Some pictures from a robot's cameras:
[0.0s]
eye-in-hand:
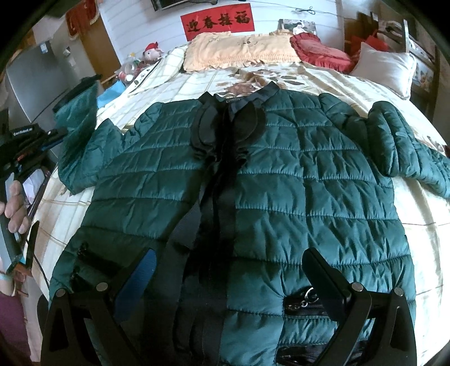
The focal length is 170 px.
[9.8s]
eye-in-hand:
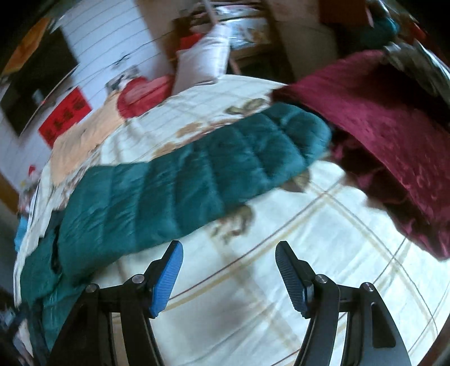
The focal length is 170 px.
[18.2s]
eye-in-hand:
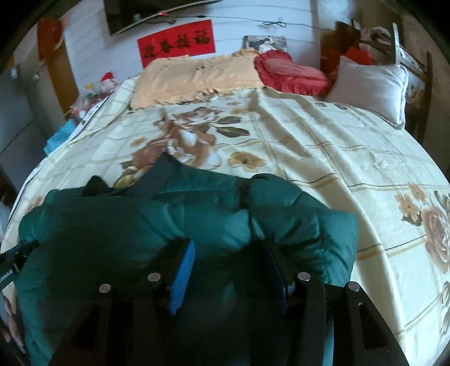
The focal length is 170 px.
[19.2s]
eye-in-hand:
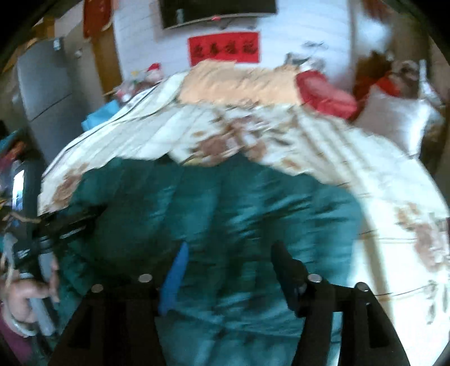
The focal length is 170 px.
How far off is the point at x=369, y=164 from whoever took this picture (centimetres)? 31.0 cm
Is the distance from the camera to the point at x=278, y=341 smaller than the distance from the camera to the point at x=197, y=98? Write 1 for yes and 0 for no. 1
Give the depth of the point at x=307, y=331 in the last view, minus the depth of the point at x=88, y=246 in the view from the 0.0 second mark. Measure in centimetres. -13.2 cm
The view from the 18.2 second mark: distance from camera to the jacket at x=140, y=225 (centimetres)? 12.2 cm
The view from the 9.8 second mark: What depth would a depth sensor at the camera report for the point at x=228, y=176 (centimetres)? 17.9 cm
